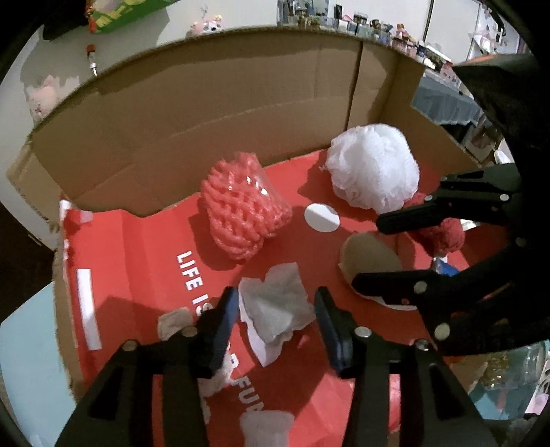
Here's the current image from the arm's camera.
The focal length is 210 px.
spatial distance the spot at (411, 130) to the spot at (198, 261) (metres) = 0.27
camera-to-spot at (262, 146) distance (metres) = 0.18
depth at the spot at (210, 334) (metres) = 0.08
